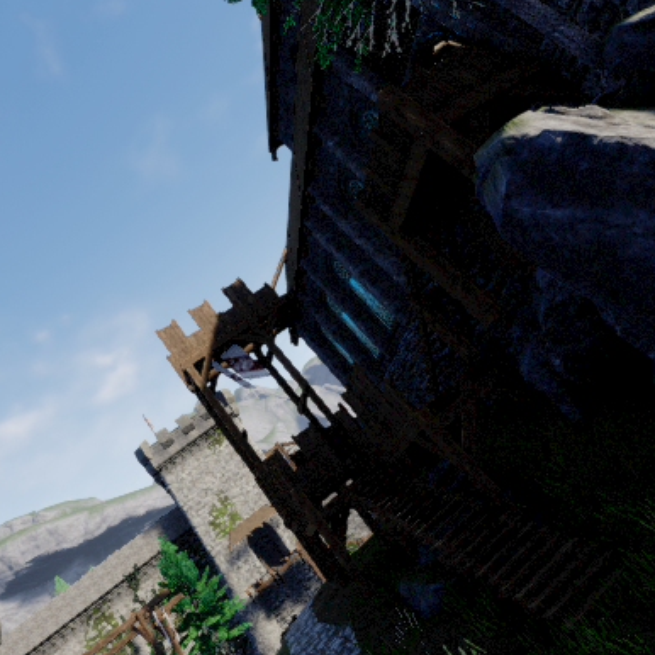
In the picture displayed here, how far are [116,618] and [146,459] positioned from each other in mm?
14661

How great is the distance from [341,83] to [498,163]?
10.9 meters

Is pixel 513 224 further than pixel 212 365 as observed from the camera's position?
No

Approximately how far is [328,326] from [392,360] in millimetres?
4338

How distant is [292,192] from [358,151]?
7.91m

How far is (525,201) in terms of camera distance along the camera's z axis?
636 centimetres

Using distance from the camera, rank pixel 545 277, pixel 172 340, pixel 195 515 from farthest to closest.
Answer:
pixel 195 515, pixel 172 340, pixel 545 277

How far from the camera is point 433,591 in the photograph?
1461 centimetres

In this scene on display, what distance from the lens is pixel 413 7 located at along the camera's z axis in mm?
12406

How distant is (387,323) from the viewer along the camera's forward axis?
2275 cm

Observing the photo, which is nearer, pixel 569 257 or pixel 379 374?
pixel 569 257

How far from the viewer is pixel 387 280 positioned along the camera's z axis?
20.6 metres

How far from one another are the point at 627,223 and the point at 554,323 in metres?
6.82

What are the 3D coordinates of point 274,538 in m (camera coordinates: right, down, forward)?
(-5.69, 20.37, 55.08)

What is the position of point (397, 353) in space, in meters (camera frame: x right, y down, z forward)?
(2.65, 0.95, 22.91)

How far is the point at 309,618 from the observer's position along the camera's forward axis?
22334 millimetres

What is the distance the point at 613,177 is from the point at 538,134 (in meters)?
0.92

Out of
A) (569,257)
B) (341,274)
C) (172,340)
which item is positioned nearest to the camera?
(569,257)

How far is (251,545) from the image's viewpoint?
54.7 metres

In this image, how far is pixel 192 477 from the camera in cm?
5593

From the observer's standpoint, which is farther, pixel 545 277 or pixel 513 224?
pixel 545 277

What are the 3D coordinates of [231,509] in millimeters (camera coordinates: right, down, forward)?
(-9925, 17898, 55070)

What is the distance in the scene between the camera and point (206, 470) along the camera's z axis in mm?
56366
